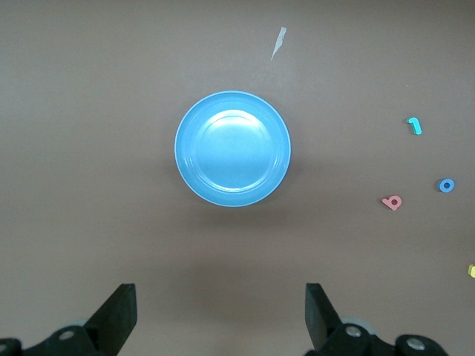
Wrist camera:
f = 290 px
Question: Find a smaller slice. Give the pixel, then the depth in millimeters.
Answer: No smaller slice in view, so I can't say.

